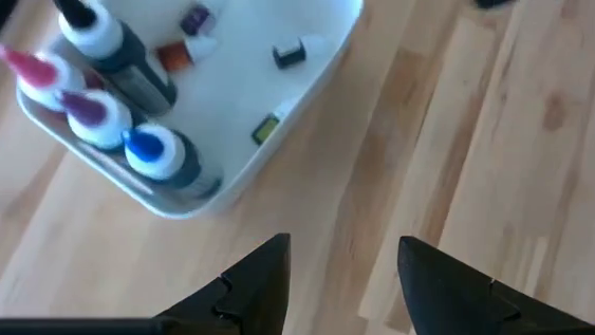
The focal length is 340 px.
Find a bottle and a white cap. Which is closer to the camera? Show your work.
Bottle: at (111, 47), depth ≈ 20.0 cm
White cap: at (201, 43), depth ≈ 28.7 cm
Compare the depths: 20.0 < 28.7
Closer to the camera: bottle
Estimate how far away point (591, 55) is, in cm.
31.4
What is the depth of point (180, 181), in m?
0.20
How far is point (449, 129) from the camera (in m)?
0.30
